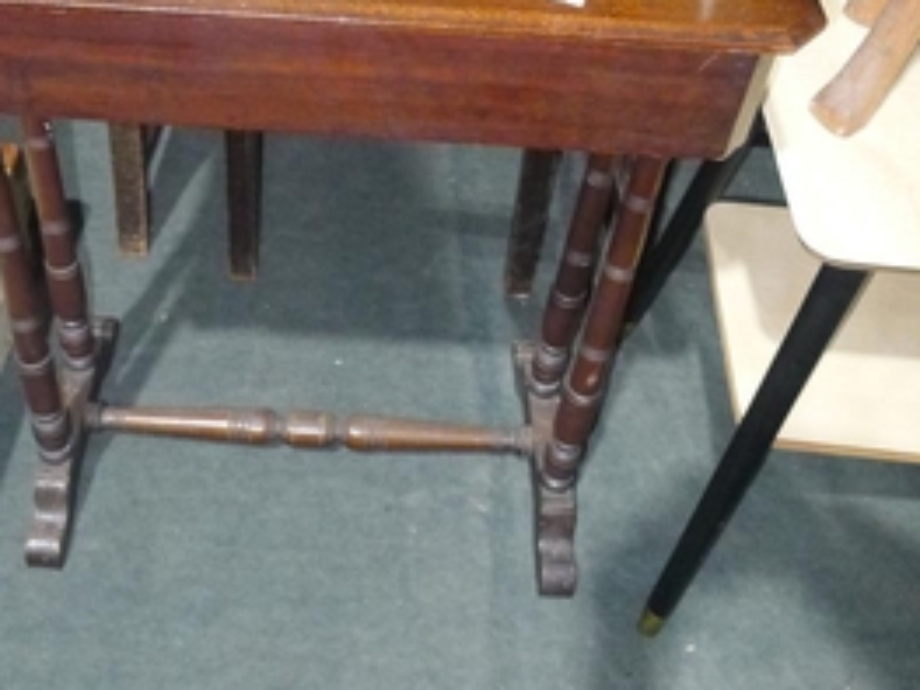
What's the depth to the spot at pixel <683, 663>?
1.28 metres
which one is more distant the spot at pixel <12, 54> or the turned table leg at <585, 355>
the turned table leg at <585, 355>
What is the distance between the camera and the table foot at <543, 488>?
1.32 metres
